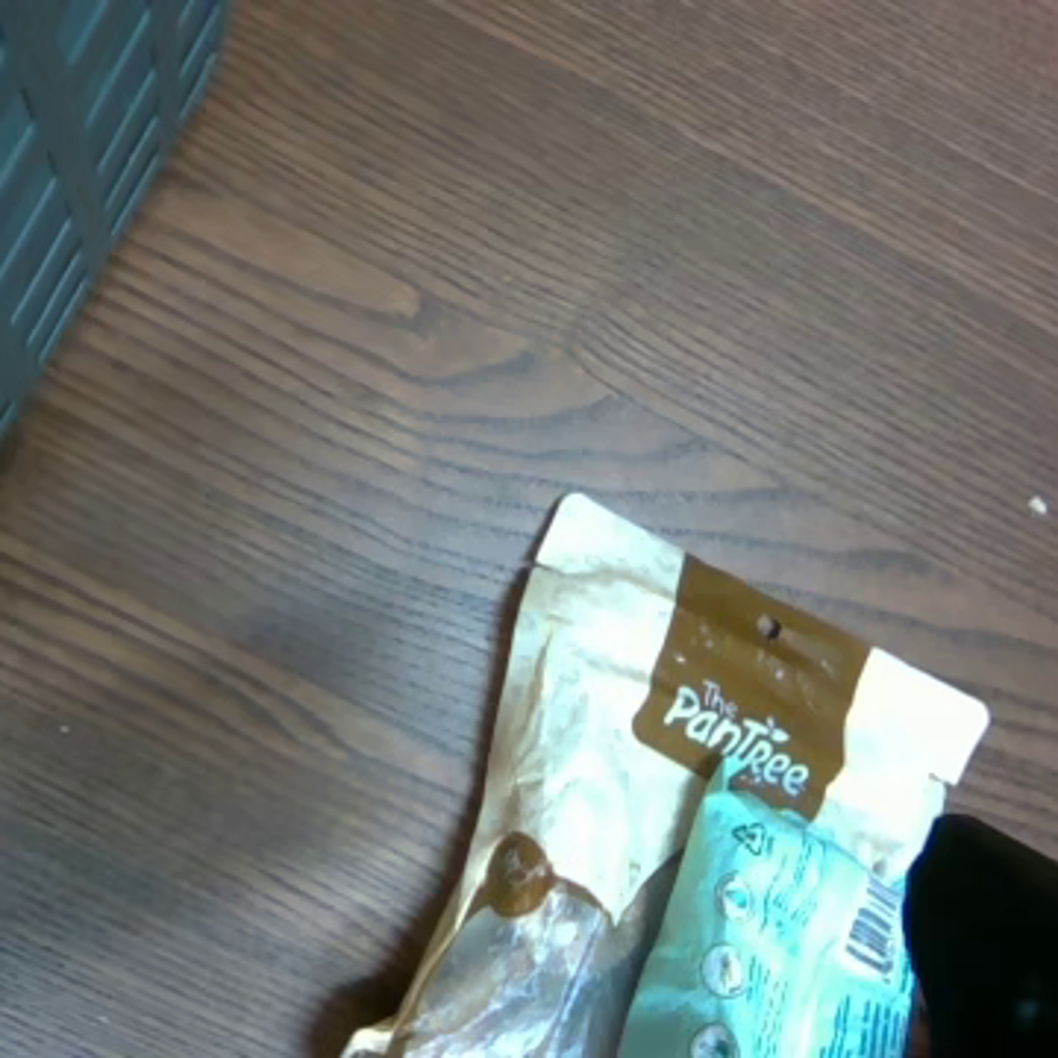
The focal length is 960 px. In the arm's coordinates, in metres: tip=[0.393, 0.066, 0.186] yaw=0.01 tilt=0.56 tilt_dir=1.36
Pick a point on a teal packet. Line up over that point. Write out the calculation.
Teal packet: at (777, 941)
Going straight down, the gripper lands at: (308, 700)
Offset right in the image ≈ 0.124 m
Offset up in the image ≈ -0.060 m
Image right, in the arm's axes = (cos(yaw), sin(yaw)) = (cos(0.01), sin(0.01)) = (1.000, 0.010)
Image up, in the arm's axes = (-sin(yaw), cos(yaw)) = (-0.010, 1.000)
Move = offset right × image right + offset up × image up = 0.124 × (1.000, 0.010) + (-0.060) × (-0.010, 1.000) = (0.125, -0.059) m
Target = tip + move = (0.393, 0.066) + (0.125, -0.059) = (0.518, 0.007) m
Length of the move = √(0.125² + (-0.059)²) = 0.138 m
Lined up to begin with (within 0.02 m)? 0.138 ≥ 0.02, so no
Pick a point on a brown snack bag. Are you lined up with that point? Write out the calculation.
Brown snack bag: at (689, 706)
Going straight down, the gripper lands at: (308, 700)
Offset right in the image ≈ 0.110 m
Offset up in the image ≈ 0.000 m
Image right, in the arm's axes = (cos(yaw), sin(yaw)) = (cos(0.01), sin(0.01)) = (1.000, 0.010)
Image up, in the arm's axes = (-sin(yaw), cos(yaw)) = (-0.010, 1.000)
Move = offset right × image right + offset up × image up = 0.110 × (1.000, 0.010) + 0.000 × (-0.010, 1.000) = (0.110, 0.001) m
Target = tip + move = (0.393, 0.066) + (0.110, 0.001) = (0.503, 0.067) m
Length of the move = √(0.110² + 0.001²) = 0.110 m
Lined up (within 0.02 m)? 0.110 ≥ 0.02, so no
